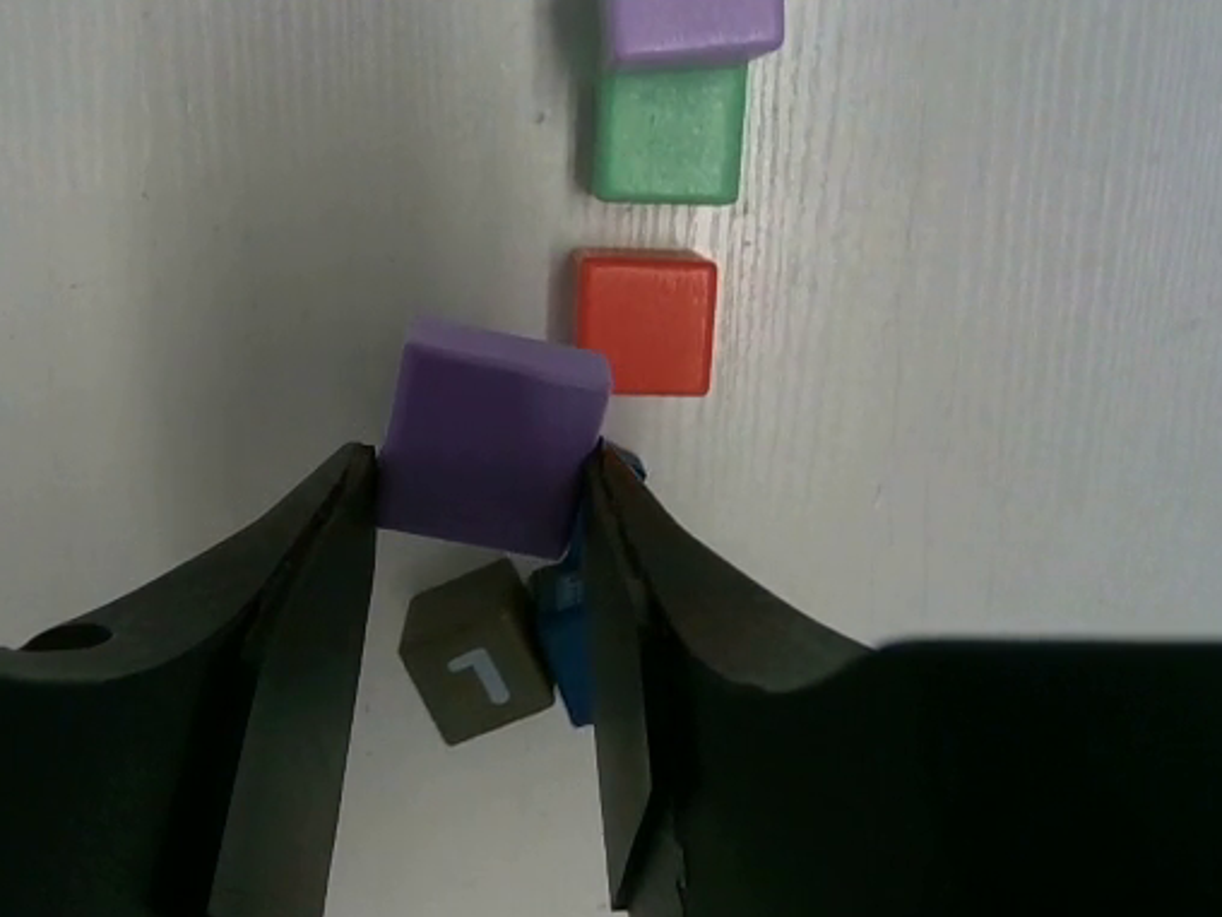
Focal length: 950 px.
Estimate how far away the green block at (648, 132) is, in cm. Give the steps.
Actual span ≈ 2.9 cm
Endpoints: (599, 131), (740, 135)
Apparent span = √((740 - 599)² + (135 - 131)²) = 141 px
Depth = focal length × actual span / apparent span = 950 × 2.9 / 141 = 19.5 cm
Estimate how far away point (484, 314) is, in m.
0.233
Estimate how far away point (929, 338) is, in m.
0.234
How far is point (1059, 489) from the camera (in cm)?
24.2
